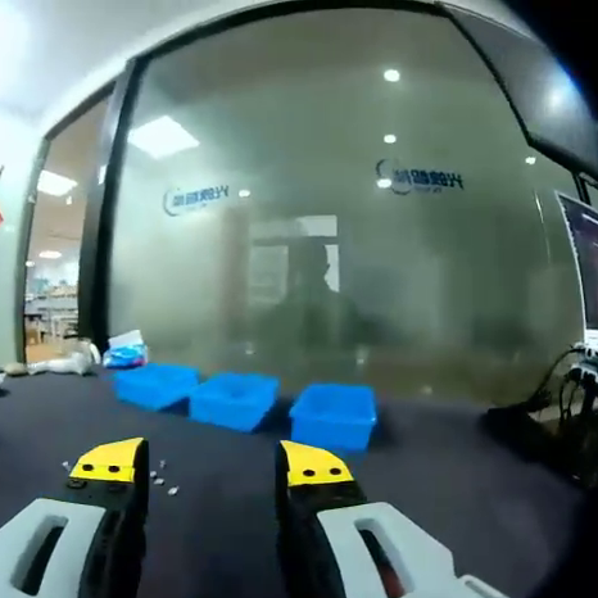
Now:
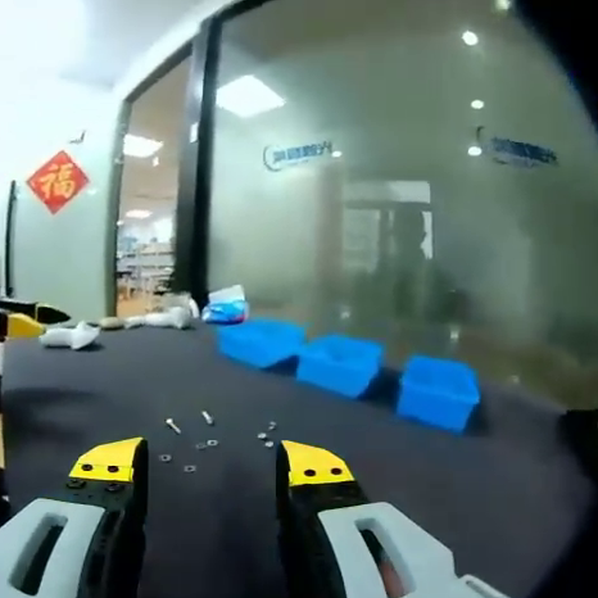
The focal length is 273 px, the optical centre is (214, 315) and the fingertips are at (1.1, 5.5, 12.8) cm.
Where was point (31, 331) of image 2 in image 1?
out of view
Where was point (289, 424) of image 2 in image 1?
[180, 461]
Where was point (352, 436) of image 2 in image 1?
[244, 468]
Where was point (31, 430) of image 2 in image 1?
out of view
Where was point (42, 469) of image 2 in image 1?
out of view
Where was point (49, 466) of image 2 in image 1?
out of view
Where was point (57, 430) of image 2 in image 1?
out of view
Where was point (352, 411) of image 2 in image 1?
[246, 444]
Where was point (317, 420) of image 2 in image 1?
[210, 455]
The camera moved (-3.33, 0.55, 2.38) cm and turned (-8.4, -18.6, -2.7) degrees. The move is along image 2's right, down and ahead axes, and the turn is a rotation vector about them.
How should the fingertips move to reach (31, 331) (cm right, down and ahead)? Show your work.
Same point in image 1: out of view, so can't triangulate
Depth ≈ 26.0 cm
Right of the camera ≈ -20.8 cm
Down from the camera ≈ 1.8 cm
Offset = (right, down, depth) - fingertips = (-20.8, 1.8, 26.0) - (1.1, 5.5, 12.8) = (-21.9, -3.7, 13.2) cm
Between the fingers? no
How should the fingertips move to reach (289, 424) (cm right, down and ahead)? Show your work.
Same point in image 1: (180, 461)
Lens distortion: too large to triangulate
Depth ≈ 29.4 cm
Right of the camera ≈ 8.8 cm
Down from the camera ≈ 12.7 cm
Offset = (right, down, depth) - fingertips = (8.8, 12.7, 29.4) - (1.1, 5.5, 12.8) = (7.7, 7.2, 16.6) cm
Between the fingers? no
